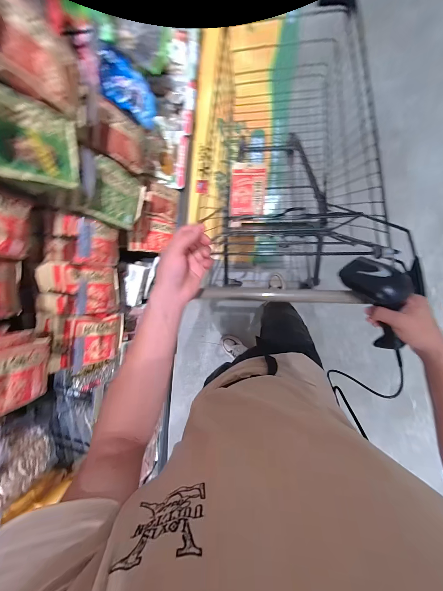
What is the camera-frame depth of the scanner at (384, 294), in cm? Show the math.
Edge pixels: (357, 258), (402, 347)
Real size across the line of sight ≈ 16.9 cm
Apparent size = √((402 − 357)² + (347 − 258)²) = 100 px
Focal length ≈ 230 px
Depth = focal length × real size ÷ apparent size = 230 × 16.9 ÷ 100 = 38.9 cm
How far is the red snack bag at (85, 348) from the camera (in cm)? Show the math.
Edge pixels: (50, 343), (120, 343)
Real size across the line of sight ≈ 23.8 cm
Apparent size = 120 − 50 = 70 px
Depth = focal length × real size ÷ apparent size = 230 × 23.8 ÷ 70 = 78.2 cm
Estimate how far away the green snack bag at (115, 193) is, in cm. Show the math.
Edge pixels: (119, 164), (107, 224)
Real size across the line of sight ≈ 19.9 cm
Apparent size = √((119 − 107)² + (224 − 164)²) = 61 px
Depth = focal length × real size ÷ apparent size = 230 × 19.9 ÷ 61 = 75.0 cm
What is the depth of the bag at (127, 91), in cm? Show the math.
Edge pixels: (99, 55), (156, 116)
Real size across the line of sight ≈ 26.9 cm
Apparent size = √((156 − 99)² + (116 − 55)²) = 83 px
Depth = focal length × real size ÷ apparent size = 230 × 26.9 ÷ 83 = 74.5 cm
